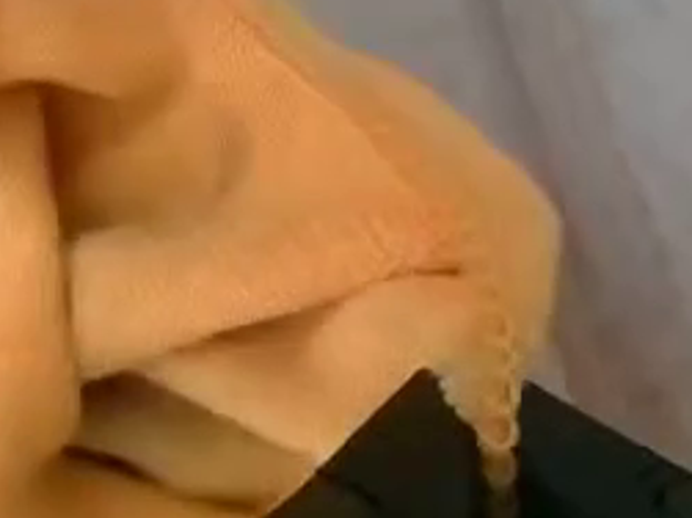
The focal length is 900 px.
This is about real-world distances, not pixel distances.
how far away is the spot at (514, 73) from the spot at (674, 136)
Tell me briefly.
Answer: ~31 millimeters
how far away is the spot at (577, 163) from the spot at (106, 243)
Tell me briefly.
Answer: ~86 millimeters
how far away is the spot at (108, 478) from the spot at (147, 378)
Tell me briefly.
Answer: ~18 millimeters
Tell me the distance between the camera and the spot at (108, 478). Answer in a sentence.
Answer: The camera is 140 millimeters from the spot at (108, 478).
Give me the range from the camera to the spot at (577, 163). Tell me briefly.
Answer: Close to 163 millimeters.
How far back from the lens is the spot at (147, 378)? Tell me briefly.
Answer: Somewhere near 136 millimeters.
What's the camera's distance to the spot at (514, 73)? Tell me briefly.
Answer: Looks like 167 millimeters.
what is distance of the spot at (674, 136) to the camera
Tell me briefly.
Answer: Somewhere near 160 millimeters.
